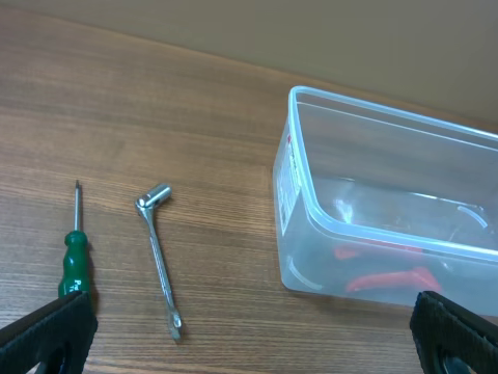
The metal wrench located at (x=153, y=198), as compared with the screwdriver located at (x=74, y=282), is found further to the right in the image.
The vertical direction in the picture that takes the metal wrench located at (x=153, y=198) to the screwdriver located at (x=74, y=282) is down.
